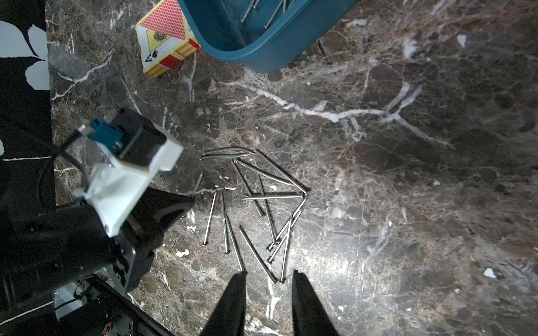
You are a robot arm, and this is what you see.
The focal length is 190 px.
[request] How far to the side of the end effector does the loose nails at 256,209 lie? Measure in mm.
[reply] 13 to the left
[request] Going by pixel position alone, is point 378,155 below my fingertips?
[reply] nope
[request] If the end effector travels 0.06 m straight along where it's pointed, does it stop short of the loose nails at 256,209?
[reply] yep
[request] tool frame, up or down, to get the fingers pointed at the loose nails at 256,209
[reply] down
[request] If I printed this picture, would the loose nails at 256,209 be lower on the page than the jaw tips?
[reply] nope
